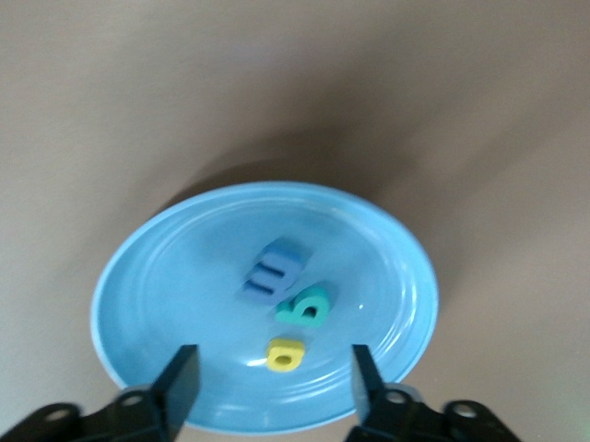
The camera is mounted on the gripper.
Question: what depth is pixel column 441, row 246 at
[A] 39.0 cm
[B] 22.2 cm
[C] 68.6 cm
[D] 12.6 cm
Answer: [B]

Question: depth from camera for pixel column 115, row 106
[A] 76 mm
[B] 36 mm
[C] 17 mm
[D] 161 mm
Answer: [D]

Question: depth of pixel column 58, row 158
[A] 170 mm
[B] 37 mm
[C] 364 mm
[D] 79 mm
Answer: [A]

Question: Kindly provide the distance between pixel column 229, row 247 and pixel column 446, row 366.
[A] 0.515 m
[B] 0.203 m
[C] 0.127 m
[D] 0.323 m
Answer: [B]

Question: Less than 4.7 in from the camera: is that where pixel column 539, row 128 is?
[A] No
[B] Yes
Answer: [A]

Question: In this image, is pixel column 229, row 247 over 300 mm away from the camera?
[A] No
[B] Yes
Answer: [A]

